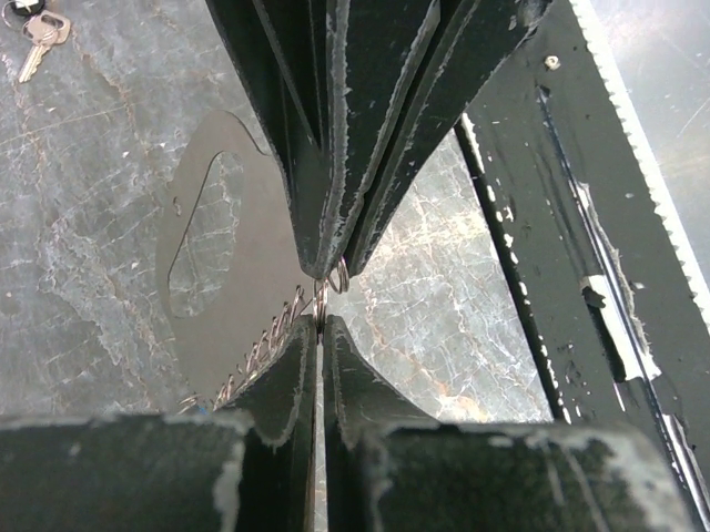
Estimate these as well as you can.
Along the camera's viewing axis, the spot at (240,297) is 288 mm out.
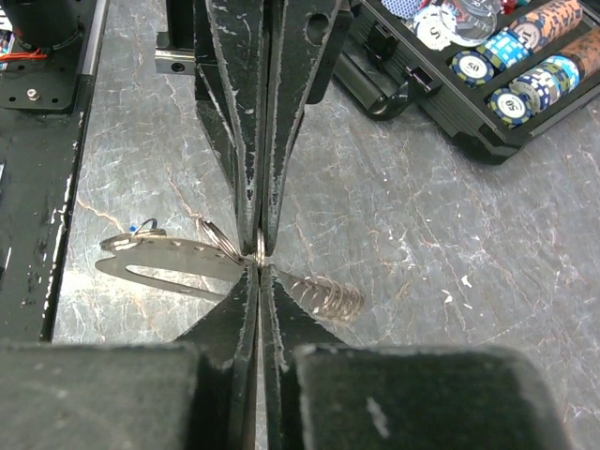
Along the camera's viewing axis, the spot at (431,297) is 364 mm out.
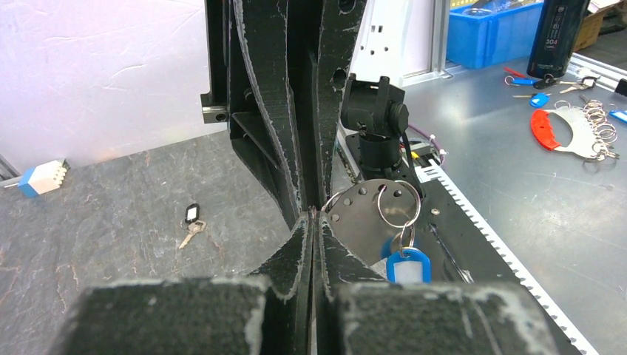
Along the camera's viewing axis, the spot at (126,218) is 530 mm out.
